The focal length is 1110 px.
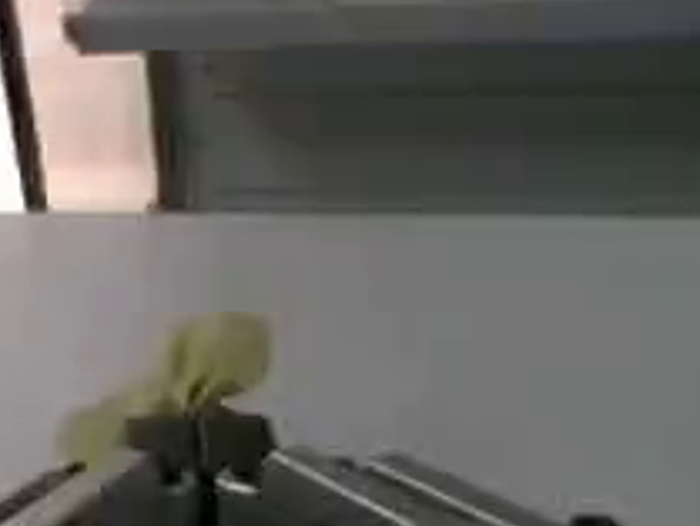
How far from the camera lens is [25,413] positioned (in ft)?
1.163

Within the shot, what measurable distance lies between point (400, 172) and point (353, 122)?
0.087 metres

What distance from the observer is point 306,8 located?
0.972m

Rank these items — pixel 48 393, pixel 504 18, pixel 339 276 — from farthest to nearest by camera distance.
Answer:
pixel 504 18, pixel 339 276, pixel 48 393

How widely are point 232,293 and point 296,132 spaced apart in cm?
100.4

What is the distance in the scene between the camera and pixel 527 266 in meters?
0.427

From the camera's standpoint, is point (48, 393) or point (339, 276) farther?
point (339, 276)

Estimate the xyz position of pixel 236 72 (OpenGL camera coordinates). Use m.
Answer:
(-0.145, 0.239, -1.378)

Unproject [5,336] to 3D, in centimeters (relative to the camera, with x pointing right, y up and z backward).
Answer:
(-12.7, -2.7, -39.5)

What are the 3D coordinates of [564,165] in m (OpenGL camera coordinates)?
(0.251, 0.119, -1.392)

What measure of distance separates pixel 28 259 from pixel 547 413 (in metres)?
0.220

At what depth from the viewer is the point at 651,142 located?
136.9 cm

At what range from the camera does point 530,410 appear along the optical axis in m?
0.350

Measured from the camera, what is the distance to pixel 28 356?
38.3 centimetres

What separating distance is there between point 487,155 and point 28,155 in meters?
0.622

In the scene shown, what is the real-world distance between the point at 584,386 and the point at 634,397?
15 mm

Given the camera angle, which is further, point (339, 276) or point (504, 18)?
point (504, 18)

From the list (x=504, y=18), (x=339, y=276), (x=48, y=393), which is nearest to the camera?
(x=48, y=393)

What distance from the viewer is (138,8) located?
3.310 feet

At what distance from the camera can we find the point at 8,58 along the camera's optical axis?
913 millimetres

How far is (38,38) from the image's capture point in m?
1.631

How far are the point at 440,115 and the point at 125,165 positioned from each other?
0.550 metres
